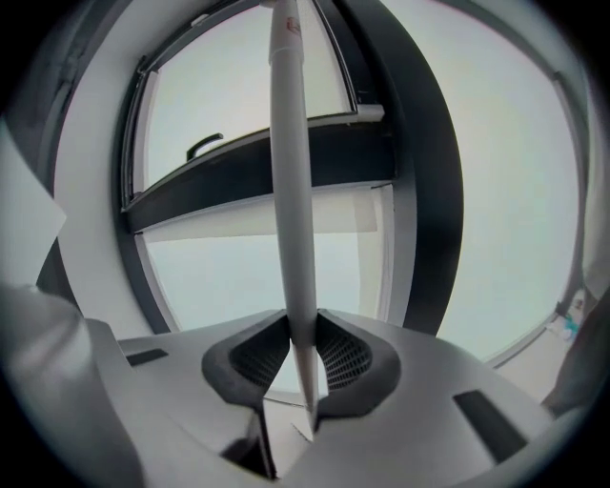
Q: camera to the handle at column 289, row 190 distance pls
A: 7.6 centimetres
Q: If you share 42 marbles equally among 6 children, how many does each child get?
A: Each child gets 7 marbles.
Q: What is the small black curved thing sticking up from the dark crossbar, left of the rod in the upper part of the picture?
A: It looks like a window handle.
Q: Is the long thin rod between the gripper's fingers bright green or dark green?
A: White
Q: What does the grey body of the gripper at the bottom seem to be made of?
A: It seems to be made of plastic.
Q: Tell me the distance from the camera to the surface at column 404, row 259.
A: 17.2 centimetres
